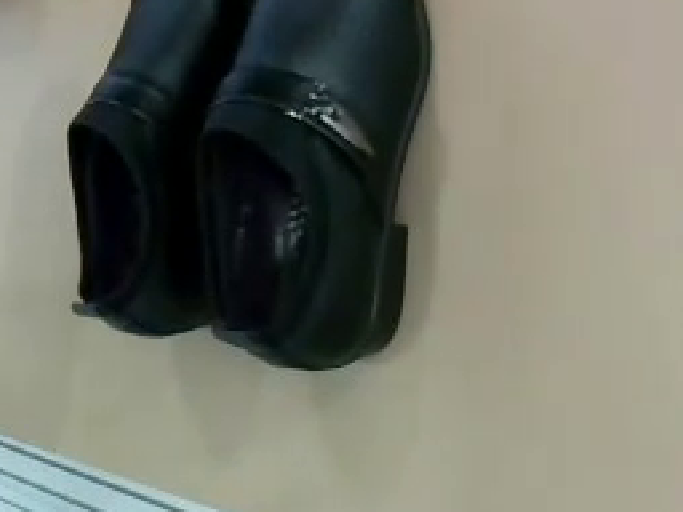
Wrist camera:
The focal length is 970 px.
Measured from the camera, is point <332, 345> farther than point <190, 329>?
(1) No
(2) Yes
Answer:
(1) No
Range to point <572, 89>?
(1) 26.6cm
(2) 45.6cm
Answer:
(2) 45.6cm
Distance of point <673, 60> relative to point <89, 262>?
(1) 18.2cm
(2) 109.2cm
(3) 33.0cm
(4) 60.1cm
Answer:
(3) 33.0cm
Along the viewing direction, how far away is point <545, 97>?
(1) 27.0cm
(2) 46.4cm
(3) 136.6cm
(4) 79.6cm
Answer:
(2) 46.4cm
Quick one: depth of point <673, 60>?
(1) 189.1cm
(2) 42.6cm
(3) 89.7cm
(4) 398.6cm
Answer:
(2) 42.6cm
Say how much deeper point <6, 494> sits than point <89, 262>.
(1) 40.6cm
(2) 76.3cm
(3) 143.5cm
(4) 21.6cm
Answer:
(1) 40.6cm
